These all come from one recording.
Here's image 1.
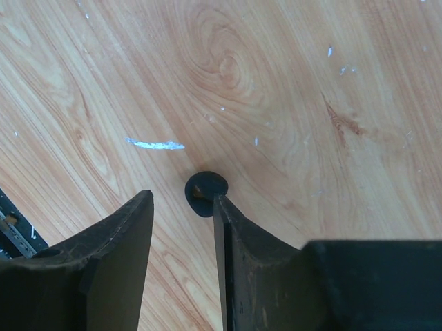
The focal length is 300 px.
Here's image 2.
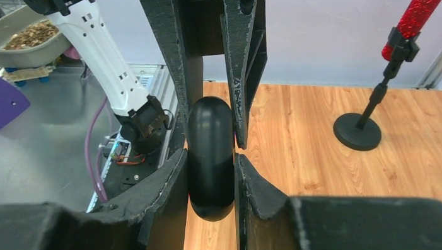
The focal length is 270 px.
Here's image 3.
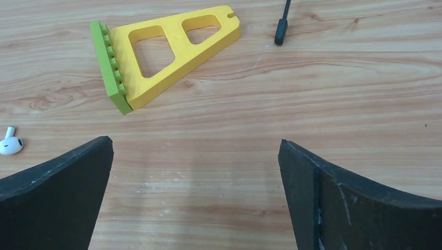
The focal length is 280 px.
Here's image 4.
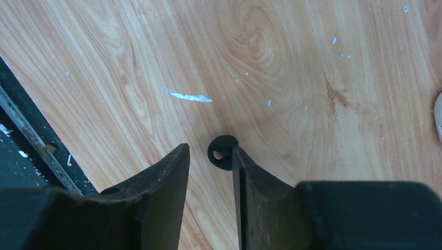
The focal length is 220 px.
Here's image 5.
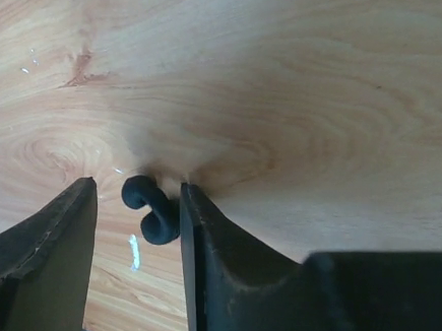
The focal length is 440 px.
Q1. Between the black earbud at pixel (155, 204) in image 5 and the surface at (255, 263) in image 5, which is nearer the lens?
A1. The surface at (255, 263) in image 5.

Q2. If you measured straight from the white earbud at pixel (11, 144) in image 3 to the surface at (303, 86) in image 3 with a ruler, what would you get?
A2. 26.0 centimeters.

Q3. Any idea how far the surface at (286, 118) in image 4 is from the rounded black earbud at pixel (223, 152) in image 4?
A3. 5.1 centimeters.

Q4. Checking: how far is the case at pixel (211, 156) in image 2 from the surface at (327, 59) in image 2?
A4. 74.4 centimeters.

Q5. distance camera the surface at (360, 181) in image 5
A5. 11.2 centimeters.

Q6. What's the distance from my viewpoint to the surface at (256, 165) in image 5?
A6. 12.8 centimeters.

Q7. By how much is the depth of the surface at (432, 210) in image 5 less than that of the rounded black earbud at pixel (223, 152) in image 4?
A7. 5.8 centimeters.

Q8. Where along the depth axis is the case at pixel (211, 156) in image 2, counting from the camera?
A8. 13.3 centimeters.

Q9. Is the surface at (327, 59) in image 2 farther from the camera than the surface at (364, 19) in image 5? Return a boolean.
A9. True

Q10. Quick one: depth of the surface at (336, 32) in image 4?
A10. 13.4 centimeters.

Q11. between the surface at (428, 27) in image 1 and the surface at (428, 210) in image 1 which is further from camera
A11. The surface at (428, 210) in image 1.

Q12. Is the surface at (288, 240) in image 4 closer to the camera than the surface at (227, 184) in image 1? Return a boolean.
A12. True

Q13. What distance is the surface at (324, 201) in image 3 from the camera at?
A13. 9.4 centimeters.

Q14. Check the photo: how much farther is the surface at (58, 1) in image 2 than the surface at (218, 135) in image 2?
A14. 23.8 centimeters.

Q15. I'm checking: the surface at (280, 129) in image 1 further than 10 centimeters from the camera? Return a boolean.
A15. True

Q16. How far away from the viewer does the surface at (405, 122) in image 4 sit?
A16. 15.0 centimeters.

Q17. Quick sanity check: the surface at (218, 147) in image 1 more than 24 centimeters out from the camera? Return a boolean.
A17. False

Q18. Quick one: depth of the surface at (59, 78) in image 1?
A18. 15.3 centimeters.

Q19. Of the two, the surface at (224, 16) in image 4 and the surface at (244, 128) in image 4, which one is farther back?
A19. The surface at (244, 128) in image 4.

